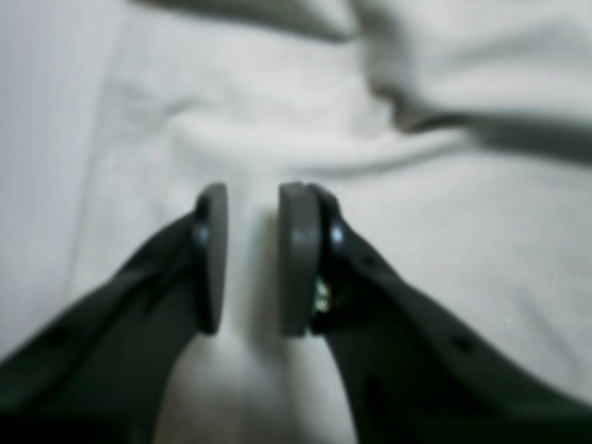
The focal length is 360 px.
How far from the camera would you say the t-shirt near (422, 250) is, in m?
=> 0.144
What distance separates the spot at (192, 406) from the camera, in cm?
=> 15.2
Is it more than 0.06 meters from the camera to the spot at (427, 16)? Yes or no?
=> yes
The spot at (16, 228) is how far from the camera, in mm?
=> 145
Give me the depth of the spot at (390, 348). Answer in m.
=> 0.073
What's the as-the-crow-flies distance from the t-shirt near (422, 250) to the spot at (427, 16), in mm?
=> 86
